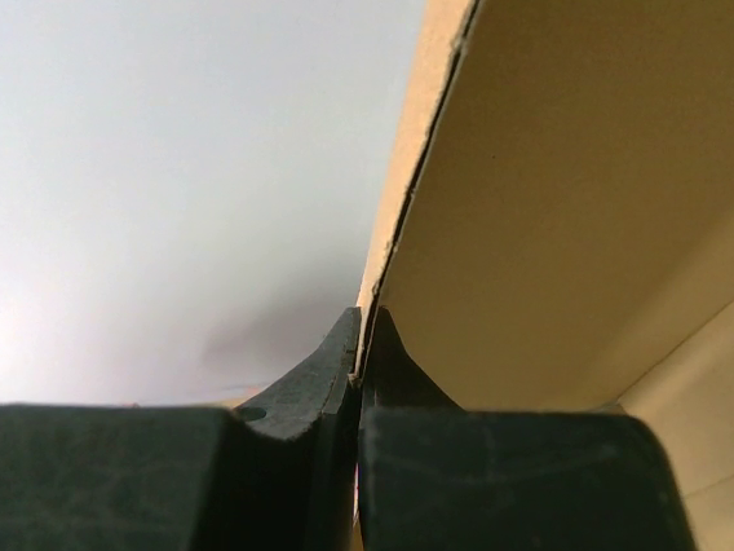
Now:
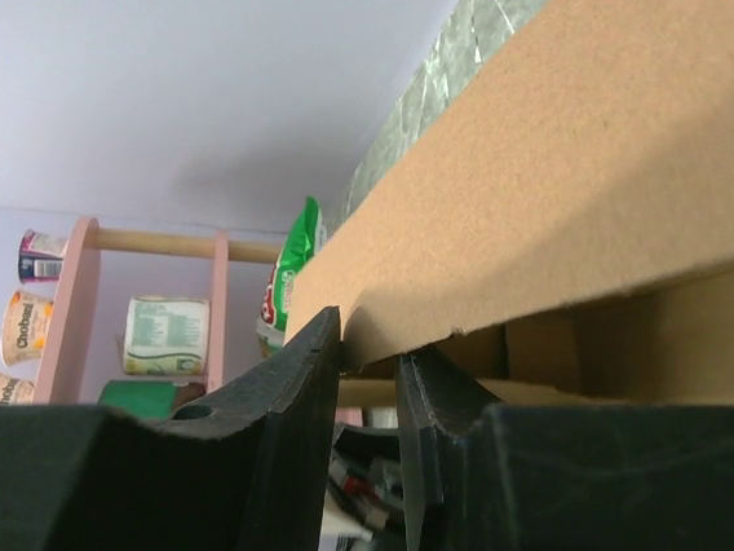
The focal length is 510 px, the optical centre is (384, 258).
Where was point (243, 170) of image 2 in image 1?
[261, 326]
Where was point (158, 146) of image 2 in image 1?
[181, 324]
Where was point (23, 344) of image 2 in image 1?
hidden
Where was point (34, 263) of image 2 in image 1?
hidden
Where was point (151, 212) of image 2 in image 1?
[185, 386]
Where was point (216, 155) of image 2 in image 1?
[234, 319]
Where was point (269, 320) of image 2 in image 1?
hidden
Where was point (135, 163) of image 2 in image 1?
[163, 344]
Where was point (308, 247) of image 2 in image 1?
hidden
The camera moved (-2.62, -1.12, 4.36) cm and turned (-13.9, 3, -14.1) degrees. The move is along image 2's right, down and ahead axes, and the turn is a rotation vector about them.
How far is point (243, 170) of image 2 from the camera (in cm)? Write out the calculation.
Same point in image 1: (261, 326)
Lens distortion: small
Corrected for the turn = (261, 326) rotated by (13.9, -3, 14.1) degrees = (234, 167)
Shift in x = 234 − 243 = -9 px, too small to triangulate
Depth ≈ 77.9 cm
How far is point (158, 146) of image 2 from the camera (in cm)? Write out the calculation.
Same point in image 1: (181, 324)
Lens distortion: small
Corrected for the turn = (181, 324) rotated by (13.9, -3, 14.1) degrees = (152, 144)
Shift in x = 152 − 158 = -6 px, too small to triangulate
Depth ≈ 70.8 cm
